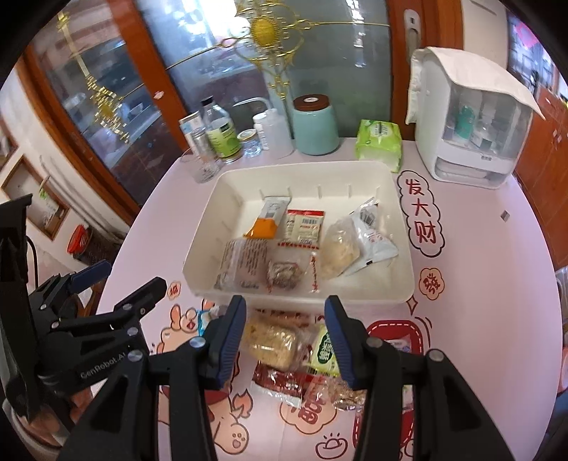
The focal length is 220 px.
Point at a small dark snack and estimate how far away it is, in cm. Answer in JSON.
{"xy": [284, 275], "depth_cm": 31.3}
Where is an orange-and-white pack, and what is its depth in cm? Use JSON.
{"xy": [266, 223], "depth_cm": 35.7}
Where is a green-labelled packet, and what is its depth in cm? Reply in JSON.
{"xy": [325, 349], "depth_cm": 24.2}
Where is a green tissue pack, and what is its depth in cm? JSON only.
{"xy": [380, 142], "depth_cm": 38.1}
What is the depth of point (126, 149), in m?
0.709
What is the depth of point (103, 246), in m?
1.050
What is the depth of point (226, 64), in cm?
39.5
